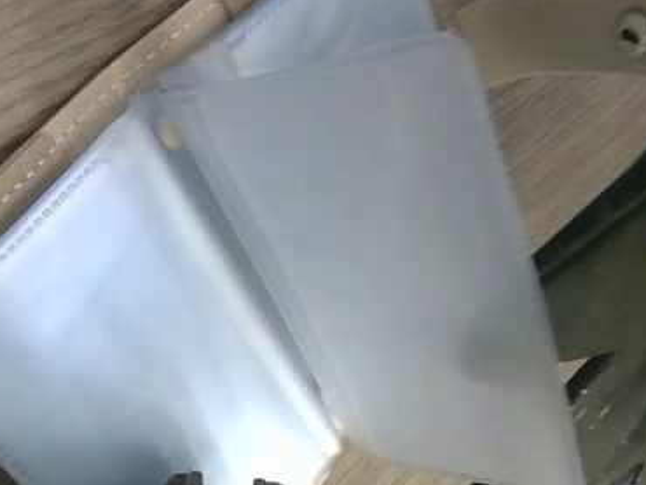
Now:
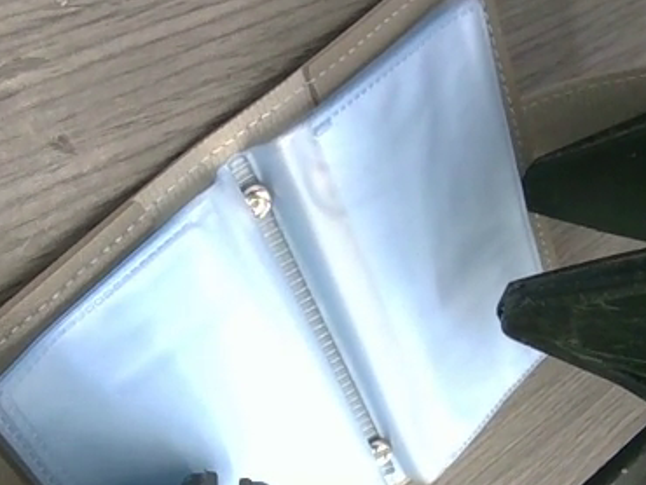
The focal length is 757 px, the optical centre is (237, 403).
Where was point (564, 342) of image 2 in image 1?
moved
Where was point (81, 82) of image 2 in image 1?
out of view
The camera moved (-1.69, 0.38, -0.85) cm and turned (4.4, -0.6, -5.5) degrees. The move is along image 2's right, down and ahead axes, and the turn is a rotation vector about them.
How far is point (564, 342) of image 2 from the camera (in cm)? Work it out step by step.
In image 1: it moved, so can't triangulate
Depth ≈ 15.8 cm
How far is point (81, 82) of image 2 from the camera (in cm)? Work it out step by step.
In image 1: out of view, so can't triangulate
Depth ≈ 12.6 cm
